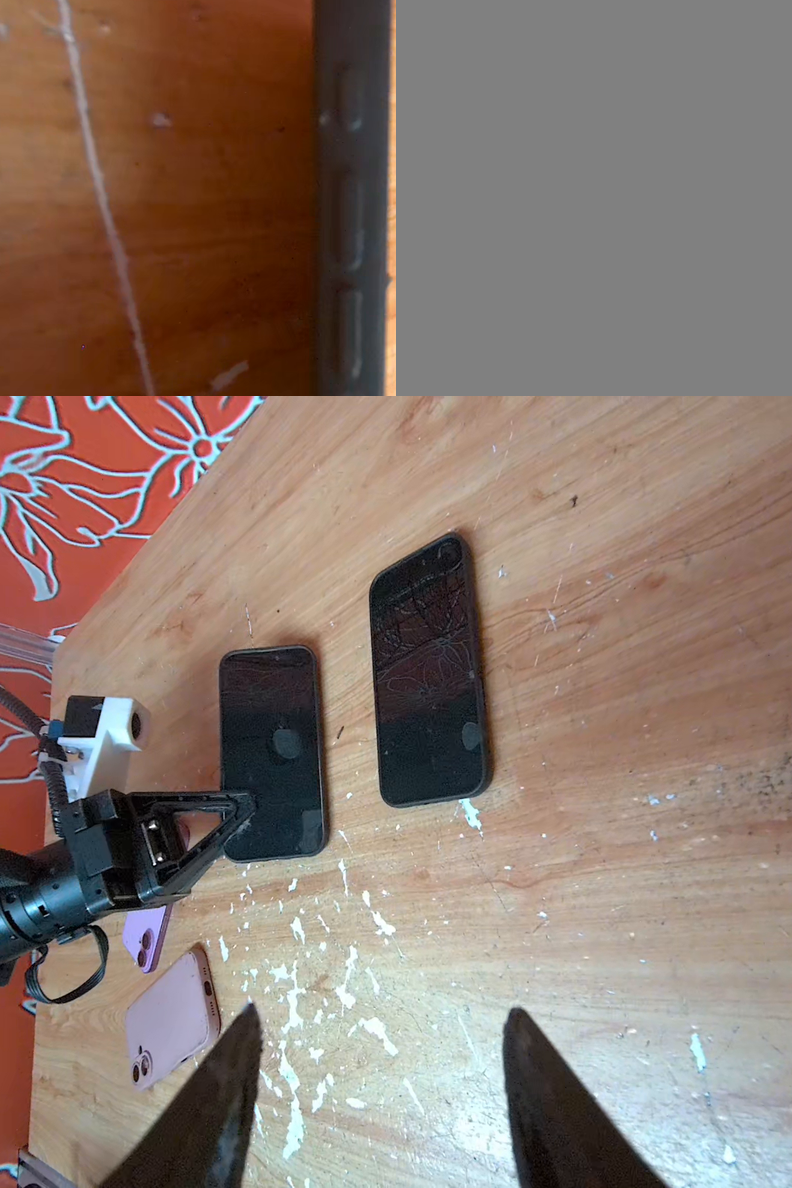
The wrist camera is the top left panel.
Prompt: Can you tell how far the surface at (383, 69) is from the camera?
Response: 6 centimetres

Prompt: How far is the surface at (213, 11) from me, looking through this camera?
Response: 11 centimetres

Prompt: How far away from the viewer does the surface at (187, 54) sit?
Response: 11 centimetres

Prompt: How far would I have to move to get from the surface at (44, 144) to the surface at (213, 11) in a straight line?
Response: 4 centimetres

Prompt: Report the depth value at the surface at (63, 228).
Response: 10 centimetres

